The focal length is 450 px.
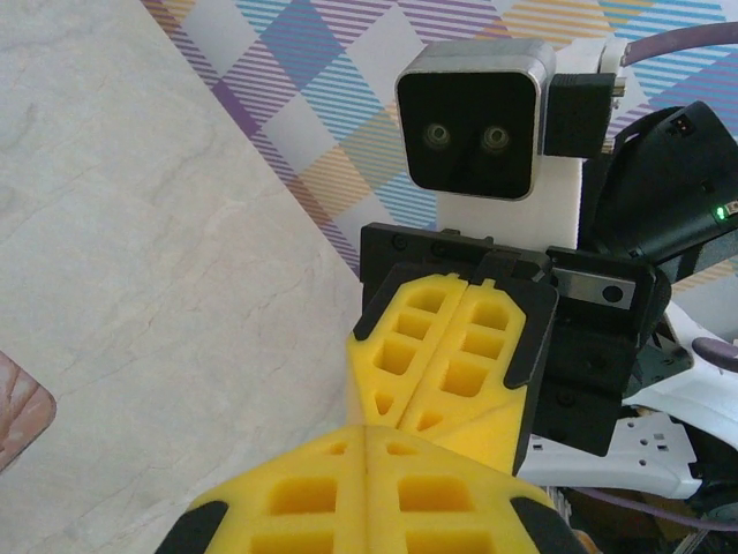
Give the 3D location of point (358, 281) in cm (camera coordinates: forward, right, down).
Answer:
(68.9, -0.6, 0.4)

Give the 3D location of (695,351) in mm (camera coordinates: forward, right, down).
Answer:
(288, 215, 47)

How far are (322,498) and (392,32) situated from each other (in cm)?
60.0

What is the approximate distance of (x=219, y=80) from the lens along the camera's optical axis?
0.660 m

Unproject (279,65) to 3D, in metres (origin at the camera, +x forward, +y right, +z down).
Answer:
(0.624, -0.115, -0.296)

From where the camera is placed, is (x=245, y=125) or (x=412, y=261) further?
(x=245, y=125)

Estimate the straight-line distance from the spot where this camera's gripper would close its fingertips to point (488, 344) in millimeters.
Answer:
48

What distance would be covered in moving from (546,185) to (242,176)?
0.496 m

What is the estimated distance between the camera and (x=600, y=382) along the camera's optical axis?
15.3 cm

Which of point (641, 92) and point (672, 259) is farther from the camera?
point (641, 92)

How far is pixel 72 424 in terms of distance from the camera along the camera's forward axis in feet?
1.085

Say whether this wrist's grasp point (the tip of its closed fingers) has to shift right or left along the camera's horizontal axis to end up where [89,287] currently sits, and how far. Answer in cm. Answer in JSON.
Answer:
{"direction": "left", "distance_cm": 23.2}

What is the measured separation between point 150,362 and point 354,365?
0.332 meters

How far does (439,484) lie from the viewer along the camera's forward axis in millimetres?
70

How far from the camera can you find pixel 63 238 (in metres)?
0.380

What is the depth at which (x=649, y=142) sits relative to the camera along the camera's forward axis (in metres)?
0.192

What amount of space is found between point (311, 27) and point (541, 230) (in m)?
0.542

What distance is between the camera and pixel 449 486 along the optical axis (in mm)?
70

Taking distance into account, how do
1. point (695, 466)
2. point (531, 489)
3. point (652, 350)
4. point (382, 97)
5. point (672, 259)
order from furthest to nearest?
point (382, 97), point (695, 466), point (652, 350), point (672, 259), point (531, 489)

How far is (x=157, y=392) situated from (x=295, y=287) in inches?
8.97

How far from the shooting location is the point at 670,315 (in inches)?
11.55

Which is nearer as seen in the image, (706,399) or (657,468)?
(706,399)

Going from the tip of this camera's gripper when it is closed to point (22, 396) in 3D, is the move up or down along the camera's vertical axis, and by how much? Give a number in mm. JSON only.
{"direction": "down", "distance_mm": 29}

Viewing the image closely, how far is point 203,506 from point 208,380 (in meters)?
0.394

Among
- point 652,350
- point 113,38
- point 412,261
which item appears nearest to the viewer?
point 412,261

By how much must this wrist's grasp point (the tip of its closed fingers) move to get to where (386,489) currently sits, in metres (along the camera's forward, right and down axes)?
(-0.028, 0.003, -0.005)

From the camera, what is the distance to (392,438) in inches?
3.26
